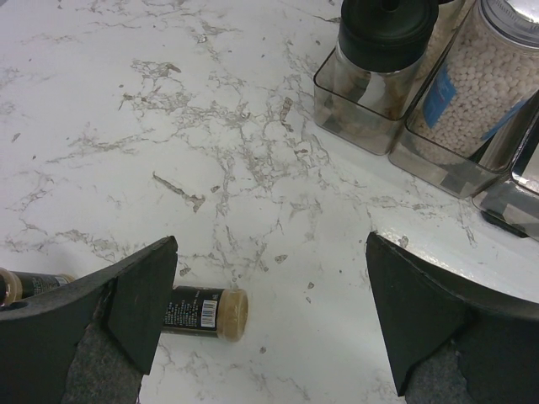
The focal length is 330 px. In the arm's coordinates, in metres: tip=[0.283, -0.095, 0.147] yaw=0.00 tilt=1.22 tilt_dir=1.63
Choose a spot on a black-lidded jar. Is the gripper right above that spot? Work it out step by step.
Black-lidded jar: pixel (384, 34)
Where the gripper would land: (299, 278)
Error right in the image ≈ 0.067 m
Error up in the image ≈ 0.135 m
Image right, in the arm's axes = (cos(yaw), sin(yaw)) = (cos(0.00), sin(0.00)) = (1.000, 0.000)
Image up, in the arm's axes = (-sin(yaw), cos(yaw)) = (0.000, 1.000)
Move = error right × image right + error up × image up = 0.067 × (1.000, 0.000) + 0.135 × (0.000, 1.000) = (0.067, 0.135) m
Goal = tip + move = (0.283, -0.095) + (0.067, 0.135) = (0.350, 0.040) m
Length of the move = √(0.067² + 0.135²) = 0.151 m
Lined up (within 0.02 m)? 0.151 ≥ 0.02, so no
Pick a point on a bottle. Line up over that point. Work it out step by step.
Bottle: pixel (197, 310)
Where the gripper would land: (299, 278)
Error right in the image ≈ -0.072 m
Error up in the image ≈ -0.027 m
Image right, in the arm's axes = (cos(yaw), sin(yaw)) = (cos(0.00), sin(0.00)) = (1.000, 0.000)
Image up, in the arm's axes = (-sin(yaw), cos(yaw)) = (0.000, 1.000)
Move = error right × image right + error up × image up = -0.072 × (1.000, 0.000) + (-0.027) × (0.000, 1.000) = (-0.072, -0.027) m
Goal = tip + move = (0.283, -0.095) + (-0.072, -0.027) = (0.211, -0.122) m
Length of the move = √((-0.072)² + (-0.027)²) = 0.077 m
Lined up to begin with (within 0.02 m)? 0.077 ≥ 0.02, so no
